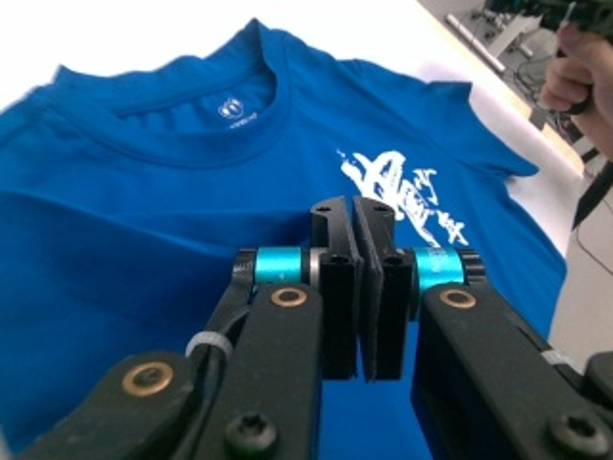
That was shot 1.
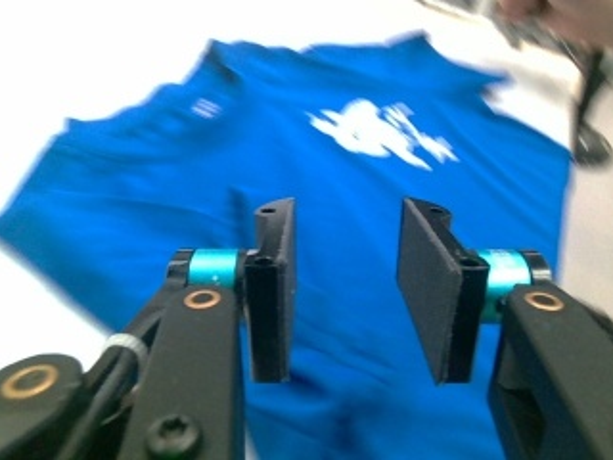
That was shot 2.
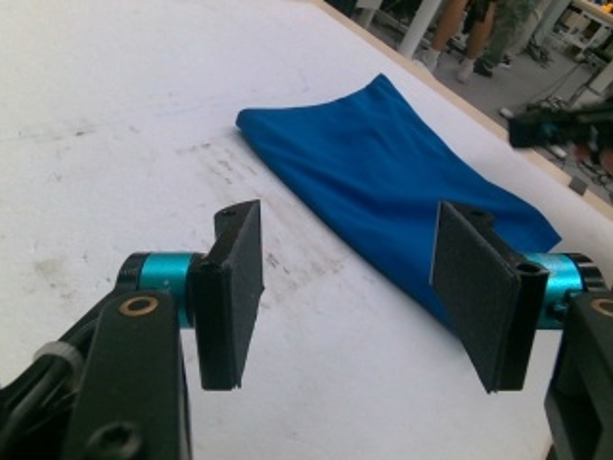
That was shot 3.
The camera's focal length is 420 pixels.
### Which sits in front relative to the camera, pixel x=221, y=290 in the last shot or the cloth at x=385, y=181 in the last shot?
pixel x=221, y=290 in the last shot

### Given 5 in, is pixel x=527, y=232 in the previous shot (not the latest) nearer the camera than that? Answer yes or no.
no

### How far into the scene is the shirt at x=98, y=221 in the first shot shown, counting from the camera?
around 5.8 in

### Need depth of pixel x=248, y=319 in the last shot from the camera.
around 3.6 in

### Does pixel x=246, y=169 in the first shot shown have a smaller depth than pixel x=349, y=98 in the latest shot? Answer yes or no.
yes

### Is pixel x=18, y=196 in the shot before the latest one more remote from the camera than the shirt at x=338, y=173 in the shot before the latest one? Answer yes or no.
no

